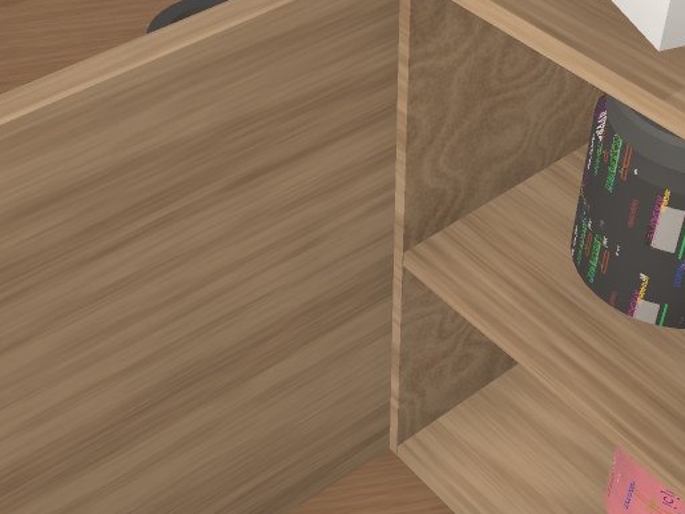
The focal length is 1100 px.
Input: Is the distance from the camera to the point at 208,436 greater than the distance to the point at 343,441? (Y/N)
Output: N
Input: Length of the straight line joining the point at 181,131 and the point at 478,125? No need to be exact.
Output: 154 millimetres
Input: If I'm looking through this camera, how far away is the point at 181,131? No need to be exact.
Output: 380 millimetres
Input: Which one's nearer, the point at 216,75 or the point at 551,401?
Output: the point at 216,75
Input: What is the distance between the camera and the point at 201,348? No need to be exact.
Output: 458 millimetres
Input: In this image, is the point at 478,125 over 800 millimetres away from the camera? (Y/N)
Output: N
